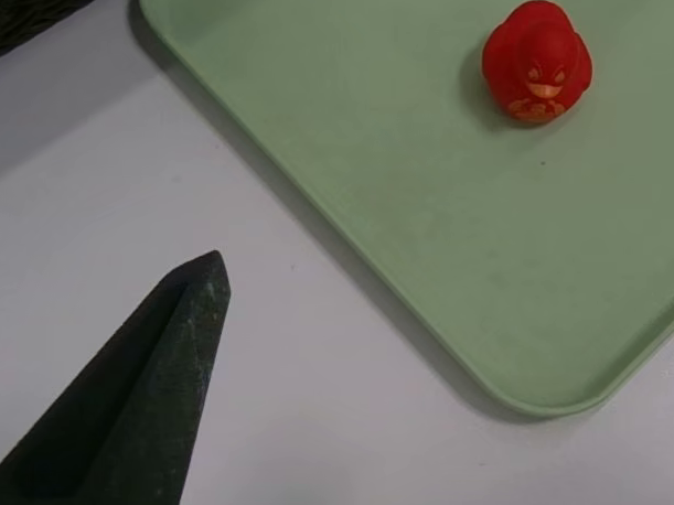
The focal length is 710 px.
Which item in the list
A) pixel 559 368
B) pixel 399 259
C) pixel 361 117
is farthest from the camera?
pixel 361 117

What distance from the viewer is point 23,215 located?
303 mm

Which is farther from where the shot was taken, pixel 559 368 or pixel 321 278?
pixel 321 278

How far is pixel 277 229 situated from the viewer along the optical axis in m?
0.295

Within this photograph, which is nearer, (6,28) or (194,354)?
(194,354)

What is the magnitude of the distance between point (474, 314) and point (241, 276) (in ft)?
0.306

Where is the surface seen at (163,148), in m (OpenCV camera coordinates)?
(-0.070, -0.043, 0.312)

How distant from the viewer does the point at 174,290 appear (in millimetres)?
113

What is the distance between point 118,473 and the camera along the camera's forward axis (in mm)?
82

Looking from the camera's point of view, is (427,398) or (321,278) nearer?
(427,398)

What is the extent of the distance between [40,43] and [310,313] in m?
0.171

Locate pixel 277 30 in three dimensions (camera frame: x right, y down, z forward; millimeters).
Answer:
(-25, -98, 329)

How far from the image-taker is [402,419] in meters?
0.264

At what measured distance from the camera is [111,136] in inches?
12.41

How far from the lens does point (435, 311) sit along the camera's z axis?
0.907ft

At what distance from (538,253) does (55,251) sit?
7.54 inches

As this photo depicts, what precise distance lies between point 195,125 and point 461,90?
11.5 centimetres

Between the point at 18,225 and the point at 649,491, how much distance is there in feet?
0.873

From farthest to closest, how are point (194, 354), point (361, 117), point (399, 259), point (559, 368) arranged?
1. point (361, 117)
2. point (399, 259)
3. point (559, 368)
4. point (194, 354)

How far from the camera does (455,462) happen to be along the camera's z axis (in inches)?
10.09

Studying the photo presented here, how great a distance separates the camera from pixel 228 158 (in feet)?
1.013

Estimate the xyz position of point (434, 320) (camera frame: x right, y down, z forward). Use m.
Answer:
(0.039, 0.027, 0.275)

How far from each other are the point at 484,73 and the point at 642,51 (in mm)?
82
